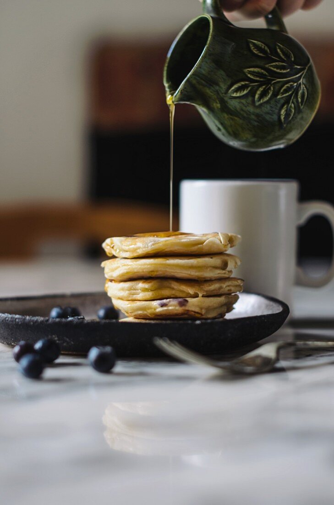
Prompt: So how far is the stack of pancakes at x=172, y=274 from the golden brown pancake at x=168, y=244? Round it.
Response: Approximately 0.02 metres.

Prompt: Does the golden brown pancake at x=168, y=244 appear closer to the camera than the stream of syrup at x=171, y=157 in this picture? Return a boolean.
Response: True

Prompt: How far does the camera sit from the stack of pancakes at x=172, y=274? Round it.
Response: Approximately 0.55 metres.

Prompt: From the camera's point of view, which is nearer: the pancake at x=171, y=288 or pixel x=39, y=401?
Response: Pixel x=39, y=401.

